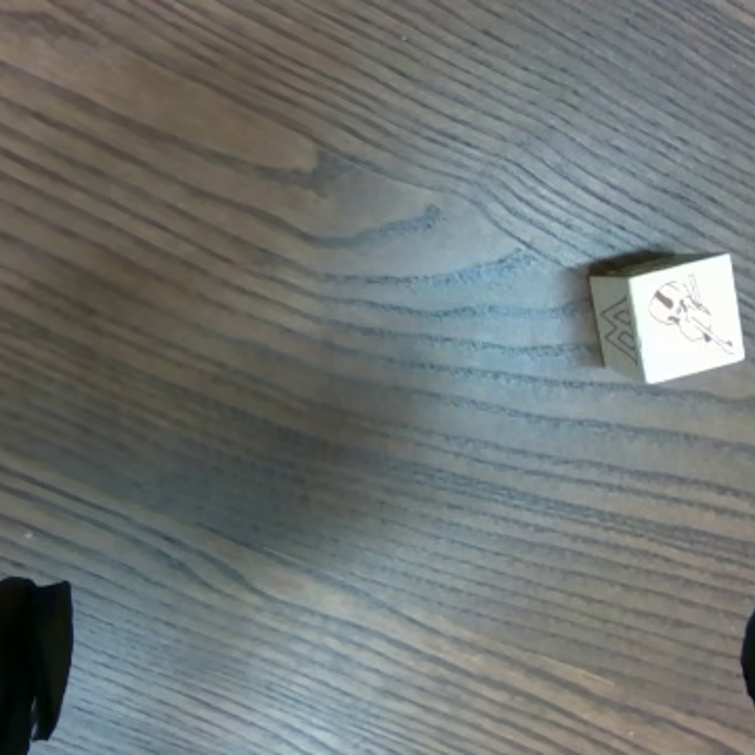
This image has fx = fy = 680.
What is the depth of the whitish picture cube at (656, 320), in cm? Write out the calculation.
Actual size ≈ 4.2 cm
Edges: (591, 331), (736, 307)
Apparent size = √((736 − 591)² + (331 − 307)²) = 147 px
Distance from the camera = focal length × actual size ÷ apparent size = 680 × 4.2 ÷ 147 = 19.4 cm
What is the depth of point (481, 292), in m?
0.213
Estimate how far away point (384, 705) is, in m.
0.231
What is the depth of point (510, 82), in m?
0.204
